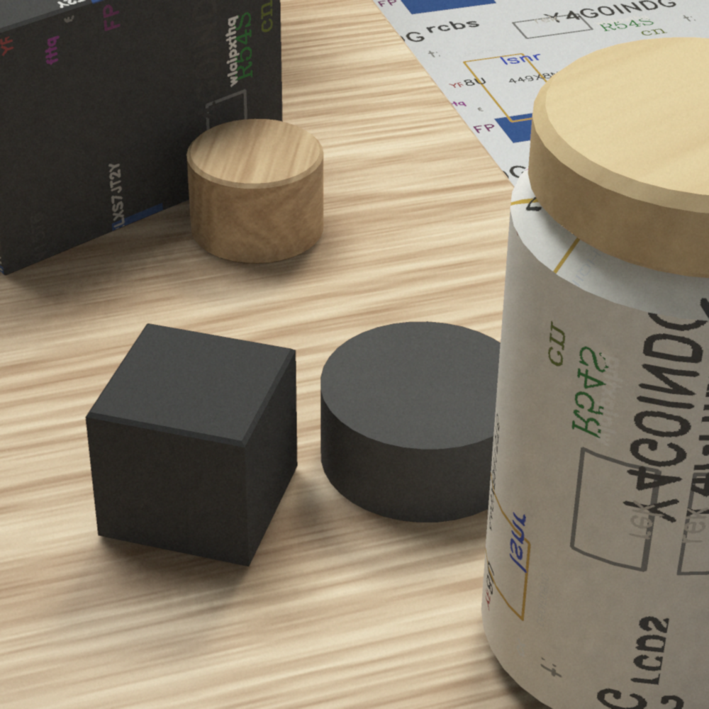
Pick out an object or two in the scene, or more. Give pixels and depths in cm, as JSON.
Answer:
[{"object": "cap", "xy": [411, 420], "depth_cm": 38.0}]

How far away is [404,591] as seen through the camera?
0.37 metres

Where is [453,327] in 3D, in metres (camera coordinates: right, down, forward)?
(0.023, -0.006, 0.409)

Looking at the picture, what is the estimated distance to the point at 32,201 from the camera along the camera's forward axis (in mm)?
456

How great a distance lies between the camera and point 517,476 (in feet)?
1.03

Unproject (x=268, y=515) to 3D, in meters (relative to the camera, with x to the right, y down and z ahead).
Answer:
(-0.019, 0.035, 0.381)

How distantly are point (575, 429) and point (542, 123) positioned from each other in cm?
5.2

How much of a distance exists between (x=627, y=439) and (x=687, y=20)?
5.775 feet

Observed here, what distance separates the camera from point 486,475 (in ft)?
1.25

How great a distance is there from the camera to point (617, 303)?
0.28 metres

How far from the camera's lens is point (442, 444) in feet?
1.23

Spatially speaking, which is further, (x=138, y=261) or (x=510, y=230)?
(x=138, y=261)

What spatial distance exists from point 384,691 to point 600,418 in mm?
87

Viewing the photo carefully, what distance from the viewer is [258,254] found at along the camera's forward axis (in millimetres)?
466

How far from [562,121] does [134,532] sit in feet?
0.48

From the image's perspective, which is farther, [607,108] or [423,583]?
[423,583]

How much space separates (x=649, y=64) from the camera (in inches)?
11.75

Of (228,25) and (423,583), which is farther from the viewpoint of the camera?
(228,25)
